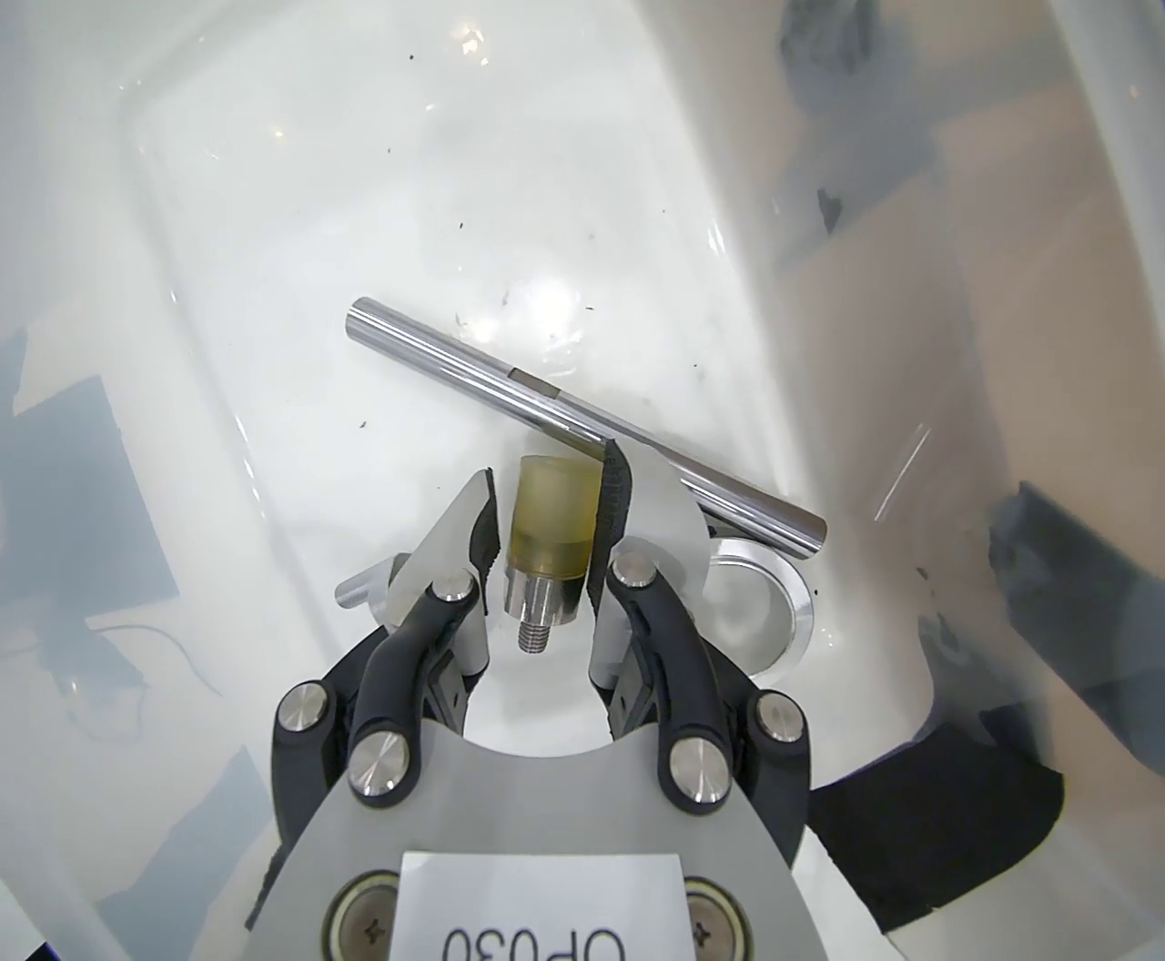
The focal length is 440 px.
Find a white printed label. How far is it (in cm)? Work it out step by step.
Pixel: (546, 905)
Endpoints: (397, 906), (687, 906)
Apparent size = 687 - 397 = 290 px
True size ≈ 3.2 cm
Depth = focal length × true size / apparent size = 440 × 3.2 / 290 = 4.9 cm
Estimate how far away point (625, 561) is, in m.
0.09
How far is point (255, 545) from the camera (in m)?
0.17
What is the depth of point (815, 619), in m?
0.14
